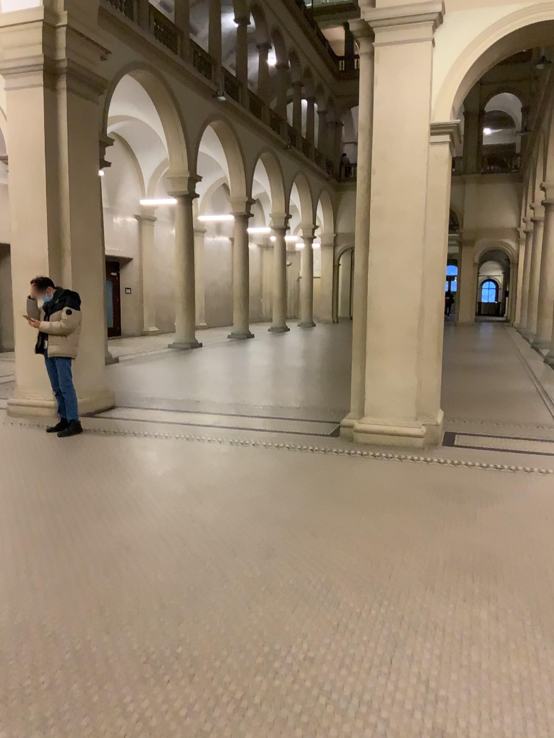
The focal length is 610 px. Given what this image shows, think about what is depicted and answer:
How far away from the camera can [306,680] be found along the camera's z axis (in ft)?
8.05

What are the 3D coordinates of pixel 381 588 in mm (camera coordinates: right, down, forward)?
(551, 1193, 3215)

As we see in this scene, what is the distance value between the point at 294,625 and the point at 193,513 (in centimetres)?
158

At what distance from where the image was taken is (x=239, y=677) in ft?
8.10

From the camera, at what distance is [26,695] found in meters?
2.36

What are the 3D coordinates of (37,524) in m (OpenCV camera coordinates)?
(-1.56, 1.07, 4.01)

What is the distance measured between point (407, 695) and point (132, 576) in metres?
1.59

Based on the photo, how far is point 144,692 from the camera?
7.77 feet

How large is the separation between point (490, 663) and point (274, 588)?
1112mm

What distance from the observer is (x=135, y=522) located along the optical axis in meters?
4.09

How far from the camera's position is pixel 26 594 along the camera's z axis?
10.2 feet

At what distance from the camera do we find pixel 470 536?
3910 mm

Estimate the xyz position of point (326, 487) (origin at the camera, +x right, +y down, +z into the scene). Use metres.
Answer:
(0.40, 1.01, 4.88)

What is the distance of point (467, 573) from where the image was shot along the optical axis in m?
3.39

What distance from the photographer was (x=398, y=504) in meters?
4.48
